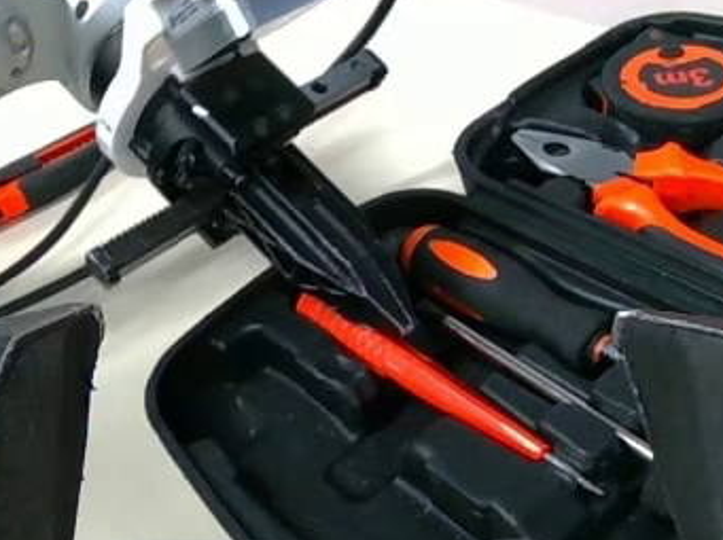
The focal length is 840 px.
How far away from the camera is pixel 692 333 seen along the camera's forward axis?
0.09 meters

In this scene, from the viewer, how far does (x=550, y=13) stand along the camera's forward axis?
0.45 m

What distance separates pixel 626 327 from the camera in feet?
0.34

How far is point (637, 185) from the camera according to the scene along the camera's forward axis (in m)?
0.29

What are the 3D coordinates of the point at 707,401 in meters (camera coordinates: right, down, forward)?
(0.035, 0.013, 0.087)

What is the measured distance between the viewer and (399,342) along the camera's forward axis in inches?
10.57

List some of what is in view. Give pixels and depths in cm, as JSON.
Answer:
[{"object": "orange-and-black utility knife", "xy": [28, 178], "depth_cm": 41.6}]

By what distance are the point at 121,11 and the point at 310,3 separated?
0.07 metres

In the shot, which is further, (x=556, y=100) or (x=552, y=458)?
(x=556, y=100)

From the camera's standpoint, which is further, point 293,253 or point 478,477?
point 293,253

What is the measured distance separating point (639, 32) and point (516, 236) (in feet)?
0.44

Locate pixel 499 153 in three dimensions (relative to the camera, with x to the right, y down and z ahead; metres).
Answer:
(0.054, -0.046, 0.338)

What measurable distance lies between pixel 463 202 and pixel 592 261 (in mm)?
54

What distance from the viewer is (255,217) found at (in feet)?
0.92

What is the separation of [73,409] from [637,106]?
0.917ft

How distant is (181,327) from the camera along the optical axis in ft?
1.07

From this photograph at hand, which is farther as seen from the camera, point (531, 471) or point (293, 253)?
point (293, 253)

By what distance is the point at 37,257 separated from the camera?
37.9 centimetres
